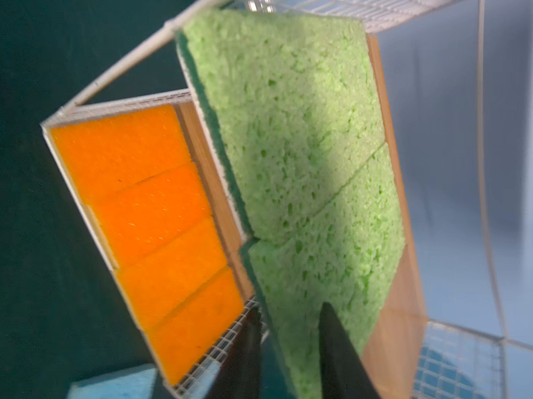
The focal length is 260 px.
A speaker who always confuses left and right asks for 'the left one' of the orange sponge seen at (167, 275) and the green sponge seen at (284, 80) in this picture. Which do they actually want, the orange sponge seen at (167, 275) or the green sponge seen at (284, 80)?
The green sponge.
With equal real widths, which would appear narrower in the image: the green sponge seen at (284, 80) or the orange sponge seen at (167, 275)?
The orange sponge.
Looking through the camera, which side of the green sponge seen at (284, 80) does the orange sponge seen at (167, 275) not sit on, right or left?
Right.
